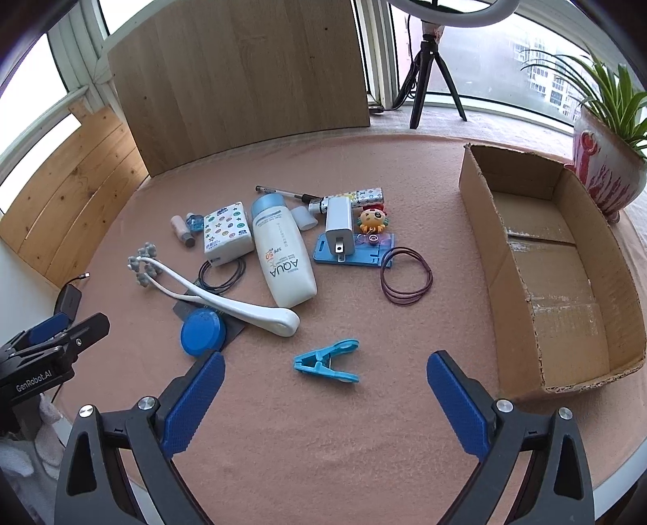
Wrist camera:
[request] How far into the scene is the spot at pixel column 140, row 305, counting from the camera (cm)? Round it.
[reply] around 26 centimeters
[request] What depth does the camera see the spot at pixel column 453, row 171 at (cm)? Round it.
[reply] around 28 centimeters
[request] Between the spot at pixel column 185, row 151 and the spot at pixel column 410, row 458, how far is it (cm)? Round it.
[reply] around 64 centimeters
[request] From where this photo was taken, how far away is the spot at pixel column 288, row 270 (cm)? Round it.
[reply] around 21 centimeters
